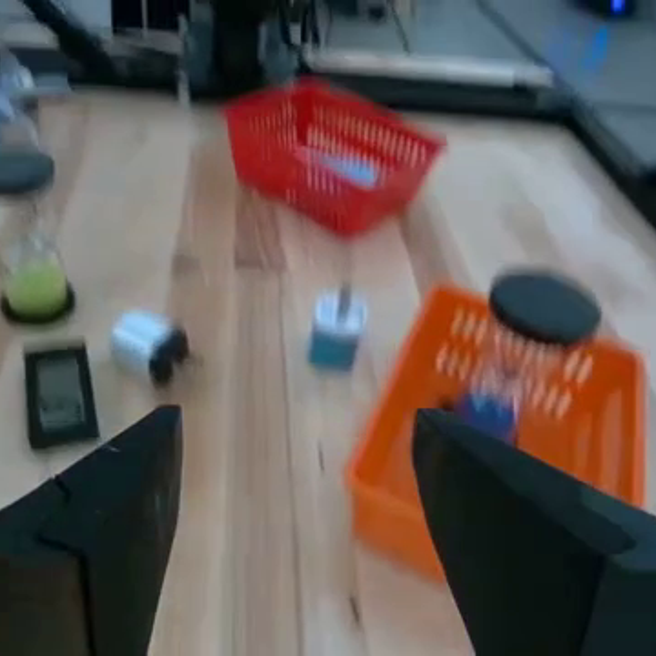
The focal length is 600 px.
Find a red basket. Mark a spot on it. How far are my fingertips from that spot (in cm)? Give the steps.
Where the fingertips would meet: at (300, 434), depth ≈ 10.9 cm
Red basket: at (308, 124), depth ≈ 54.7 cm
Ahead = object depth - fingertip depth = 54.7 - 10.9 = 43.8 cm
Right of the fingertips ≈ 5.0 cm
Down from the fingertips ≈ -21.0 cm
Total distance = sqrt(ahead^2 + right^2 + down^2) = sqrt(43.8^2 + 5.0^2 + (-21.0)^2) = 48.8 cm
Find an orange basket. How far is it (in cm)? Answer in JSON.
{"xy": [580, 420], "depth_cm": 32.7}
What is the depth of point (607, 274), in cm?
45.1
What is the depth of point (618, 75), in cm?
334.4
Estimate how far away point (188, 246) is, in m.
0.436
